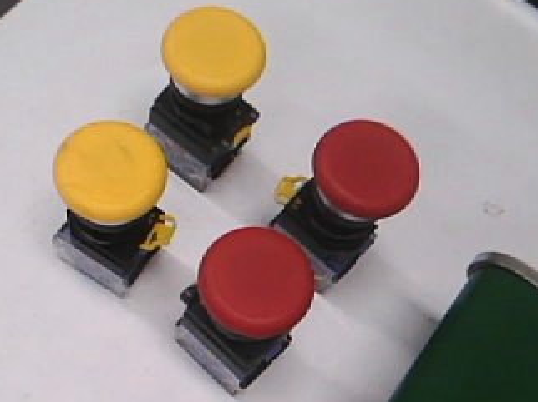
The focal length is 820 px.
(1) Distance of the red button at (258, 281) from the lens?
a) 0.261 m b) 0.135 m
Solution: a
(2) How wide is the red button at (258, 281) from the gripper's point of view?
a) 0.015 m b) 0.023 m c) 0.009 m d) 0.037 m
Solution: d
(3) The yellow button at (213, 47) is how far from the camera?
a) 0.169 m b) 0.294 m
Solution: b
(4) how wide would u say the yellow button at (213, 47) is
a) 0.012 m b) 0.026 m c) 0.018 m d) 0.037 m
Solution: d
